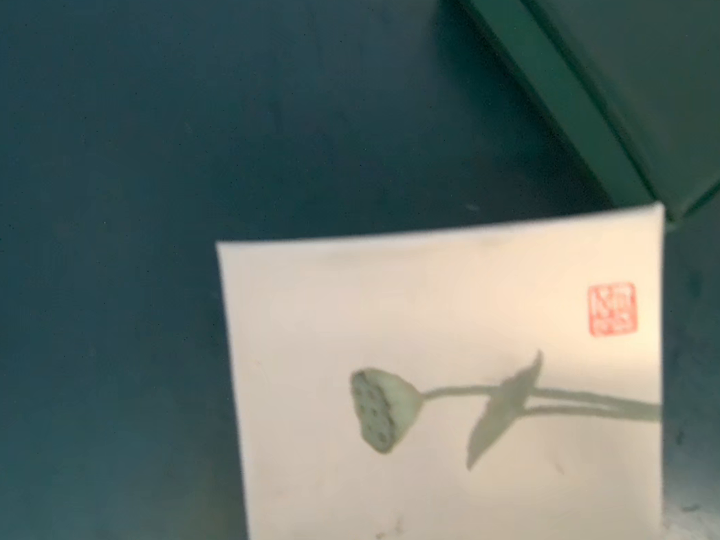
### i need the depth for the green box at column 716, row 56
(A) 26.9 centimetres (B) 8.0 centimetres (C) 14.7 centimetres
(B)

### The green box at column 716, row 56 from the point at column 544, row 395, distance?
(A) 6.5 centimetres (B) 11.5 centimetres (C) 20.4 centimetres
(A)

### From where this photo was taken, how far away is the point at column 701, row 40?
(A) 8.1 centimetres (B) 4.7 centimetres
(A)

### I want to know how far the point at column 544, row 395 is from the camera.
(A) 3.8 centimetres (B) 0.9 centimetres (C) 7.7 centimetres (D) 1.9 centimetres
(C)

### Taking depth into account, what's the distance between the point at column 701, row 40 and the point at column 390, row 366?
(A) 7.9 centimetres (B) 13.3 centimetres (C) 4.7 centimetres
(A)

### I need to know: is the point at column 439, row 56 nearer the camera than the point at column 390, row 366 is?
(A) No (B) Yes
(A)

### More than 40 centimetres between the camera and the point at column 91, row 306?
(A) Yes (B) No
(B)

